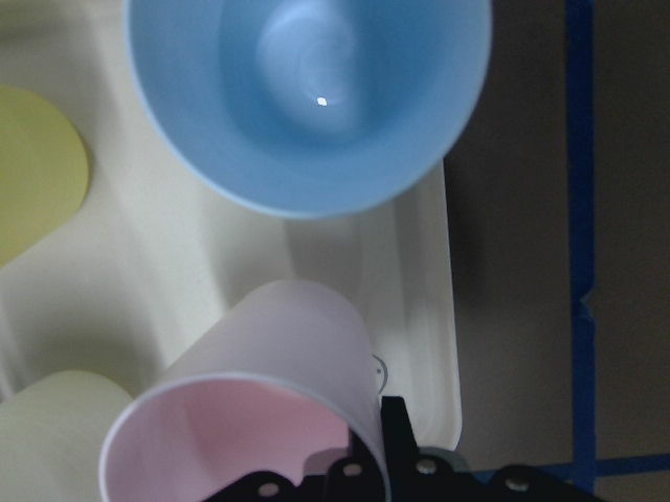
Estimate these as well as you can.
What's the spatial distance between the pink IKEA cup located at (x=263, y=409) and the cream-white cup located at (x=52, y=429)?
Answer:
8.0 cm.
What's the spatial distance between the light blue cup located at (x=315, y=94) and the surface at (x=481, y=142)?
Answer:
6.8 cm.
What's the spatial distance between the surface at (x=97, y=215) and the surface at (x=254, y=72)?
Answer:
9.0 cm.
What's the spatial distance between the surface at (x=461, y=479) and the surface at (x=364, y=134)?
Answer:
12.0 cm.
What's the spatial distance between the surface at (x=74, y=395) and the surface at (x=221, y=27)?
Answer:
15.7 cm.
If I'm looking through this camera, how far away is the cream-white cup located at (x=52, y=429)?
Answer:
18.4 cm.
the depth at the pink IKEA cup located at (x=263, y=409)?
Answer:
19.0 cm.
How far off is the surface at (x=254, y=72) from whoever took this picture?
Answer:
17.9 cm.
